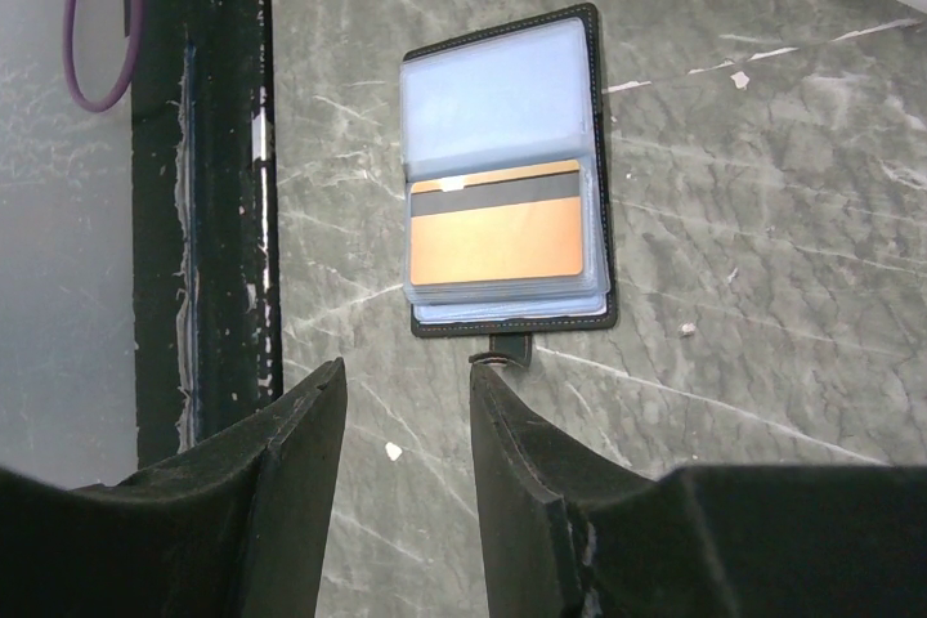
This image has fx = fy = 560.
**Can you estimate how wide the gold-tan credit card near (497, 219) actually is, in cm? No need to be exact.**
approx. 5 centimetres

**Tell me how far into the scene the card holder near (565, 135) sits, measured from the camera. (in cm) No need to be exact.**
approx. 26 centimetres

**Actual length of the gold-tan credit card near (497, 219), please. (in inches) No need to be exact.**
approx. 3 inches

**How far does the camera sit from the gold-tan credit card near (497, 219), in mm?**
approx. 269 millimetres

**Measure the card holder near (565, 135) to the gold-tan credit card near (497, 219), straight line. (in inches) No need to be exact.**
approx. 2 inches

